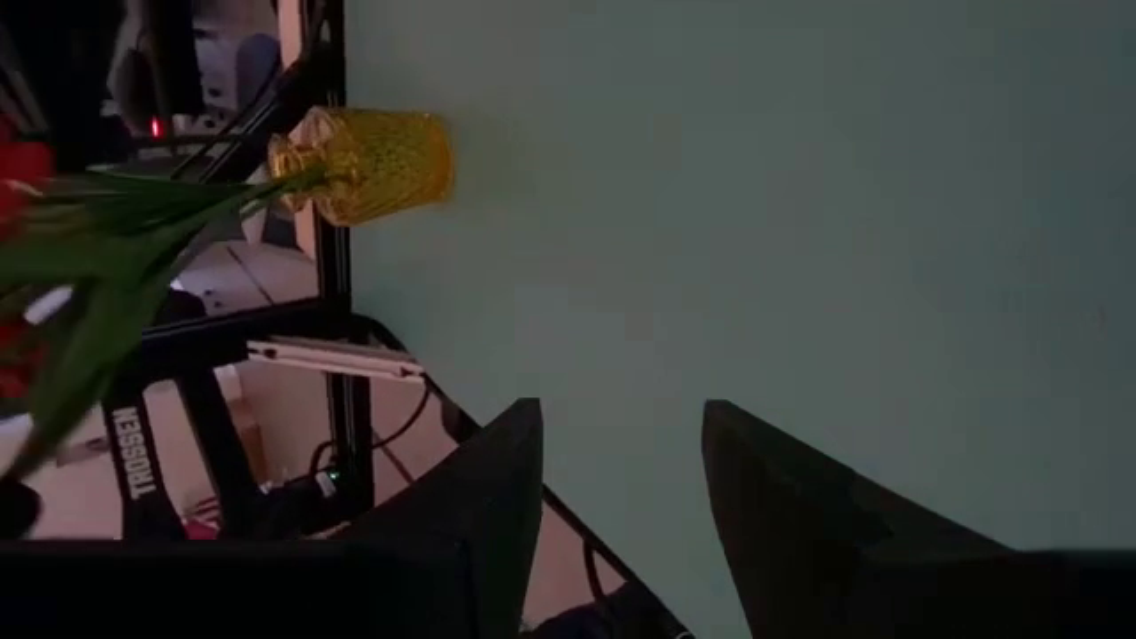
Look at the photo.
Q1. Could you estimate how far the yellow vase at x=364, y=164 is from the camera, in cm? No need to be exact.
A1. 33

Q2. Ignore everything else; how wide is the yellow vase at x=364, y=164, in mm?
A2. 69

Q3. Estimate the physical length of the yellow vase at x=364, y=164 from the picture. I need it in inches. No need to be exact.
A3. 4

